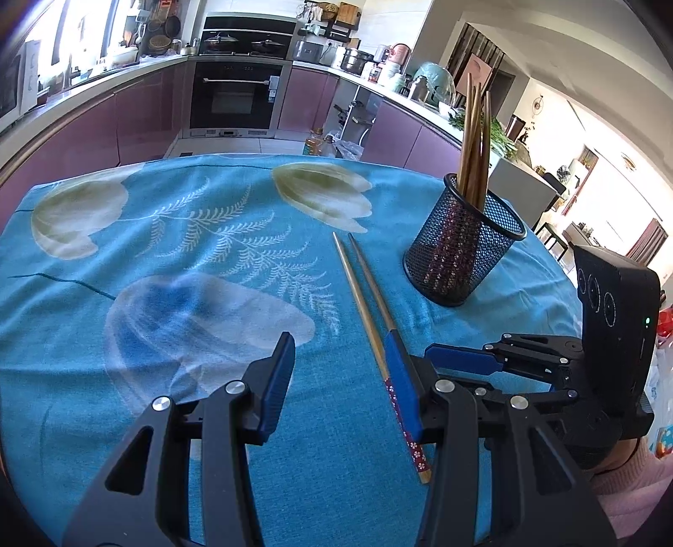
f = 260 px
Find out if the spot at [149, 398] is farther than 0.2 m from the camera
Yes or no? no
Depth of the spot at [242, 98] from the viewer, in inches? ~67 in
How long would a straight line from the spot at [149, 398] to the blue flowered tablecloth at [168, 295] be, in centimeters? ~7 cm
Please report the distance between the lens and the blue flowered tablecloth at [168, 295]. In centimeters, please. ~15 cm
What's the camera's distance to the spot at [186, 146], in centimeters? ~167 cm
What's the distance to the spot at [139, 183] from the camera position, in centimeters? ~20 cm
